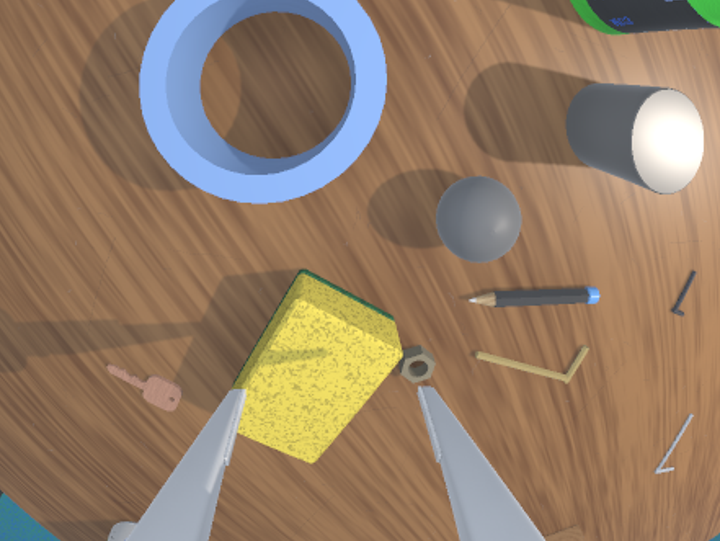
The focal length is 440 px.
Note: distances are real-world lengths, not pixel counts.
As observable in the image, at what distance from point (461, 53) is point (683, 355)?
0.941 ft

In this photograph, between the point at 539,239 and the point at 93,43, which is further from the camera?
the point at 539,239

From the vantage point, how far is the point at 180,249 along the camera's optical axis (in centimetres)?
22.9

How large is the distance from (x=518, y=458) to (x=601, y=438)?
0.258 feet

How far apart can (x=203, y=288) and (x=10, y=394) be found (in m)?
0.22

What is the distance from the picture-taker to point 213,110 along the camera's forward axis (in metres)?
0.20

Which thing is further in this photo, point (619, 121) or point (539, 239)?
point (539, 239)

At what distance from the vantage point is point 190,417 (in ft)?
0.91

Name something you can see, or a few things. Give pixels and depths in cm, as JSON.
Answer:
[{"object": "cylinder", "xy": [637, 134], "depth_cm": 15.6}, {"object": "ball", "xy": [479, 219], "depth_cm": 18.9}, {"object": "nut", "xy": [420, 370], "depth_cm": 26.4}, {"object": "sponge", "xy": [314, 366], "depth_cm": 21.6}, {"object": "hex key", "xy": [534, 368], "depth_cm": 27.0}, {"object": "pencil", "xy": [539, 298], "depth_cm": 24.2}]

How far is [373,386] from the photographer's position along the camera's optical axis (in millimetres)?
222

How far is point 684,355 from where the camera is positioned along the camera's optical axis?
0.927ft

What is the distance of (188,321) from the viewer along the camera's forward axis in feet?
0.81

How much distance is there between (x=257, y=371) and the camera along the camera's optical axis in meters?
0.21

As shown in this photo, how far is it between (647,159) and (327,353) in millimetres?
178

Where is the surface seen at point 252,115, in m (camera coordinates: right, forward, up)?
(-0.053, 0.205, 0.078)

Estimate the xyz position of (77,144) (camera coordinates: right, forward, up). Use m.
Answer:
(-0.156, 0.201, 0.073)

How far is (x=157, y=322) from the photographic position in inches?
9.69
